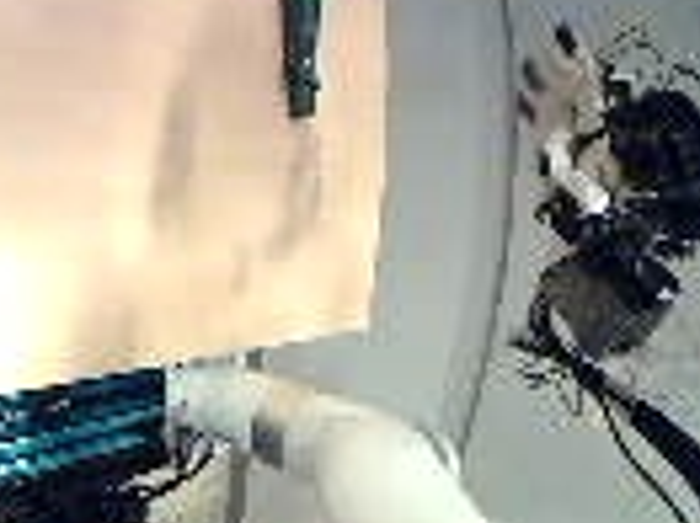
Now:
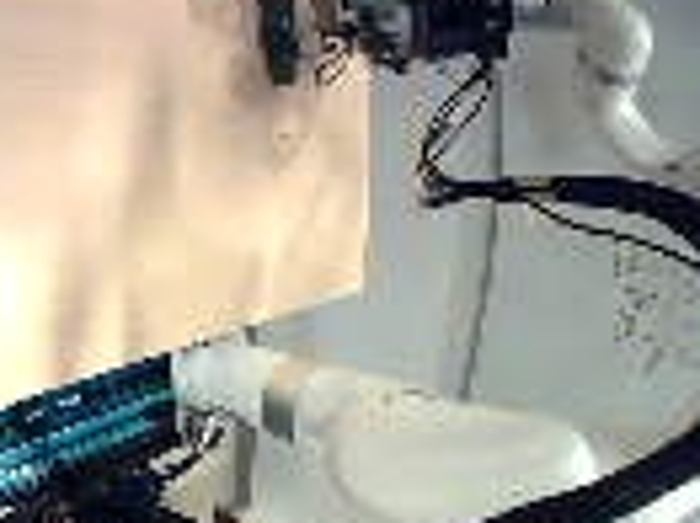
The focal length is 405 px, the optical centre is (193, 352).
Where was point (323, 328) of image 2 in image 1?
[322, 360]
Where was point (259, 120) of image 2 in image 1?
[275, 154]
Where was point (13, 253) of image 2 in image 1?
[20, 249]
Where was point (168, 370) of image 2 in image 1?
[161, 385]
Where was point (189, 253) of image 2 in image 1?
[194, 272]
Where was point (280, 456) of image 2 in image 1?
[272, 490]
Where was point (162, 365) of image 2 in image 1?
[156, 379]
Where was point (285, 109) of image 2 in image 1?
[303, 144]
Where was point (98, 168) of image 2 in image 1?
[113, 178]
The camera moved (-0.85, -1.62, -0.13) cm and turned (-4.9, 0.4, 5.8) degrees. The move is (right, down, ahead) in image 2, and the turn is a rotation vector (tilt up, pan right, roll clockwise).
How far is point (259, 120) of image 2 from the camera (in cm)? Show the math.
Same point in image 1: (275, 154)
Lens distortion: too large to triangulate
Estimated depth ≈ 43.7 cm
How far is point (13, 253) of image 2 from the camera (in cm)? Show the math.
Same point in image 1: (20, 249)
Lens distortion: too large to triangulate
Estimated depth ≈ 29.4 cm
